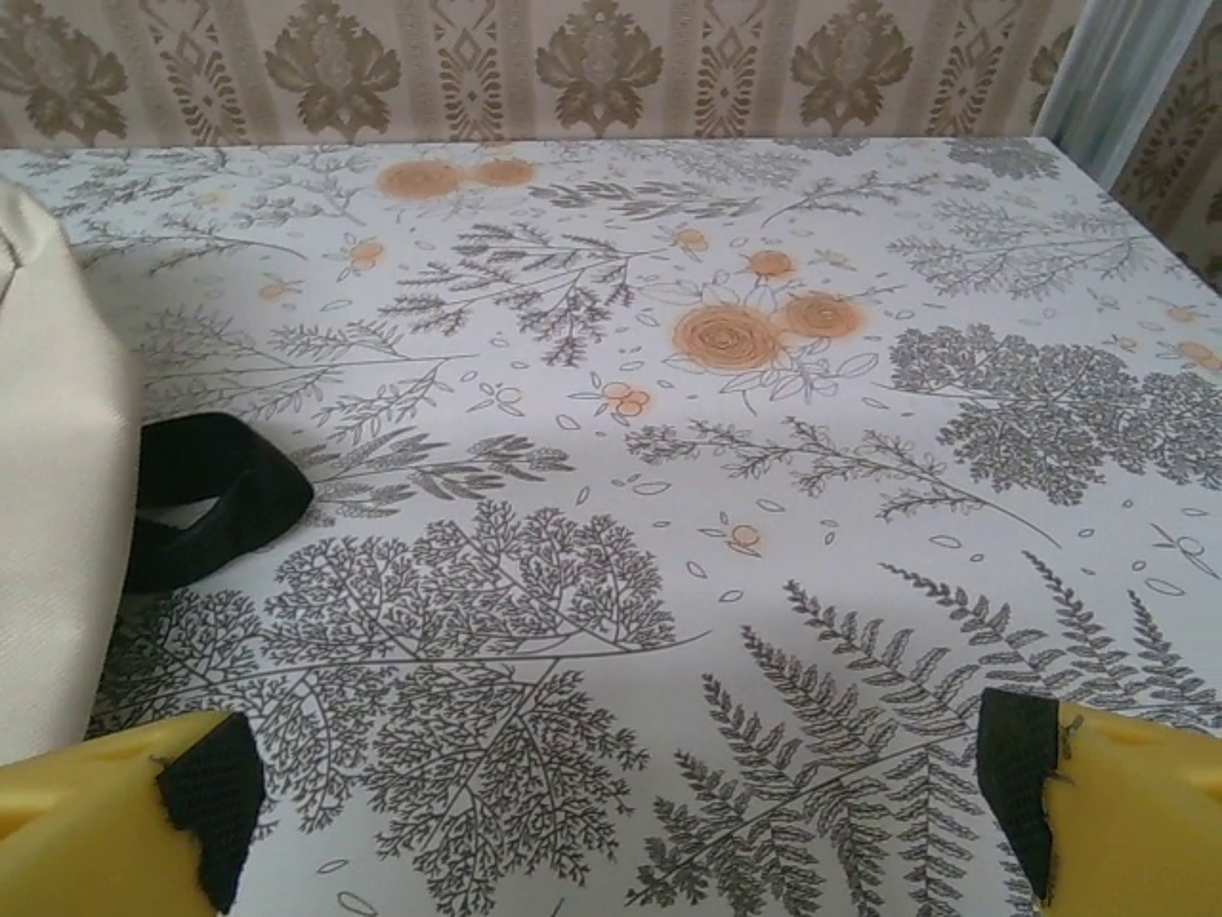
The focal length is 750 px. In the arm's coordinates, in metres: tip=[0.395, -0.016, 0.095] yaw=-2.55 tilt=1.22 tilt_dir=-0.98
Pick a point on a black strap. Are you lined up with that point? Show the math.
Black strap: at (201, 457)
Where the gripper would land if lowered straight down: (618, 915)
Offset right in the picture ≈ -0.121 m
Offset up in the picture ≈ 0.114 m
Picture right, in the arm's axes = (cos(yaw), sin(yaw)) = (cos(-2.55), sin(-2.55)) = (-0.830, -0.558)
Picture up, in the arm's axes = (-sin(yaw), cos(yaw)) = (0.558, -0.830)
Move = offset right * picture right + offset up * picture up = -0.121 * (-0.830, -0.558) + 0.114 * (0.558, -0.830) = (0.164, -0.027) m
New position = tip + move = (0.395, -0.016) + (0.164, -0.027) = (0.559, -0.043) m
Length of the move = sqrt(0.164^2 + (-0.027)^2) = 0.166 m
Lined up (within 0.02 m)? 0.166 >= 0.02, so no
